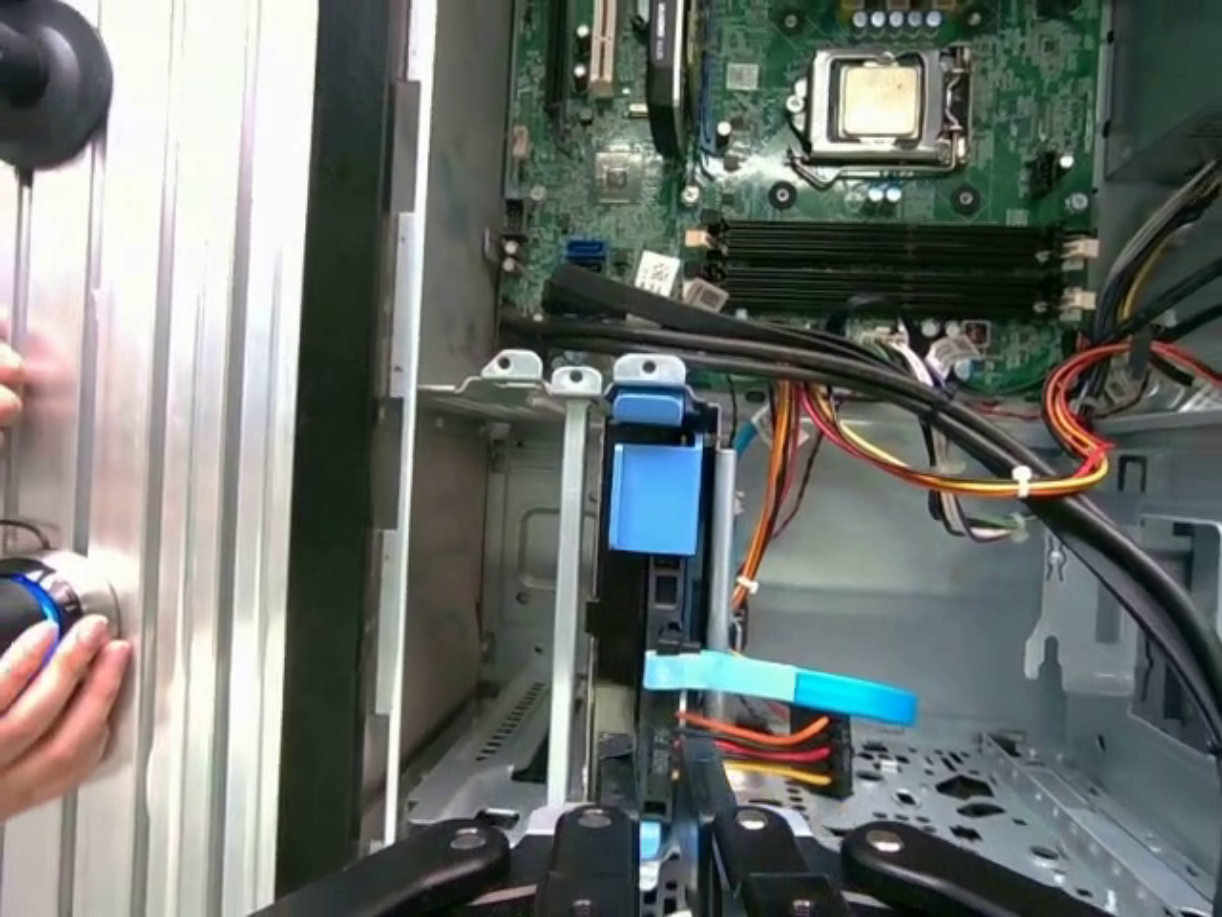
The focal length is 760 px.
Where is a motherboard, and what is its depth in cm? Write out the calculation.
Location: (860, 167)
Opposite edges: (507, 178), (1091, 199)
Span in pixels = √((1091 − 507)² + (199 − 178)²) = 584 px
Physical span ≈ 24.5 cm
Distance from the camera = focal length × physical span / span in pixels = 760 × 24.5 / 584 = 31.9 cm
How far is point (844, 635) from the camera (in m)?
0.333
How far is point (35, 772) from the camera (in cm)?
33.7
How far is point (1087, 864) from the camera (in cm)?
22.4
